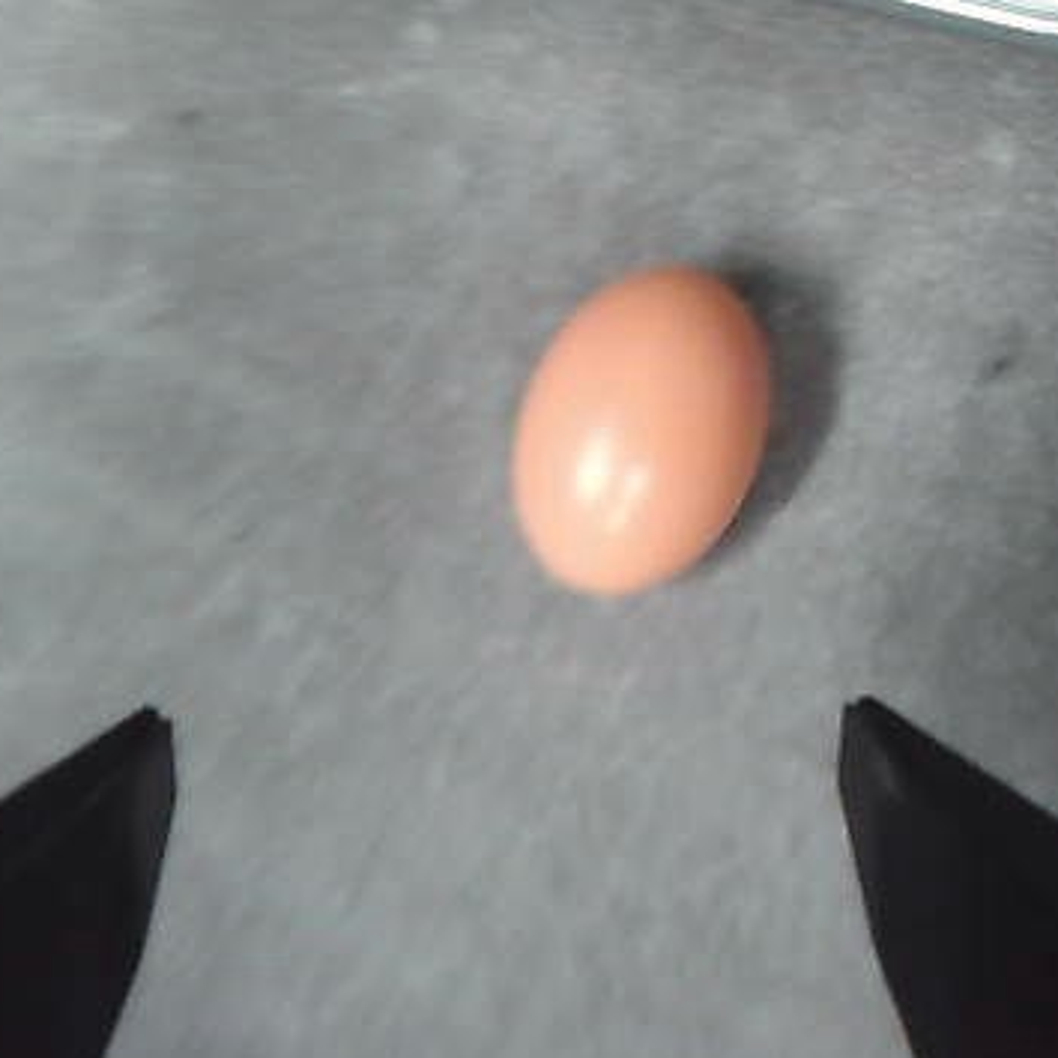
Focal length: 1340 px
Check whether the egg measures more than 8 cm from side to side. Return JSON. Answer: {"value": false}
